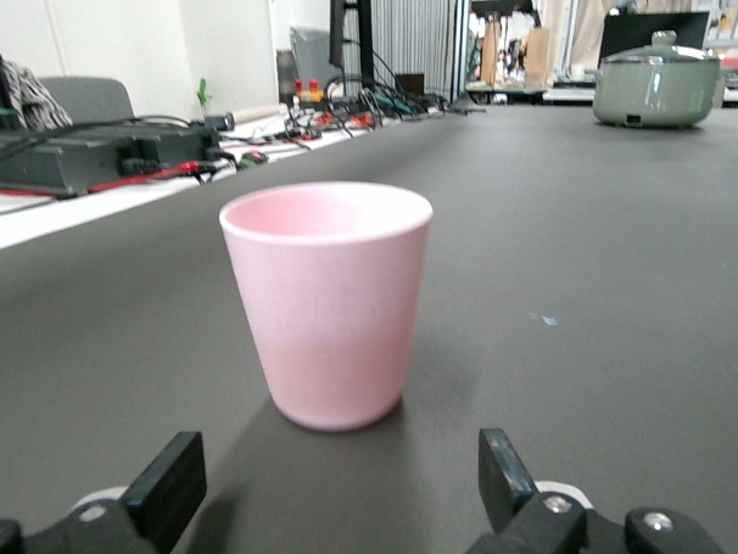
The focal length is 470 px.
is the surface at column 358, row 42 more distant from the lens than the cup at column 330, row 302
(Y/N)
Y.
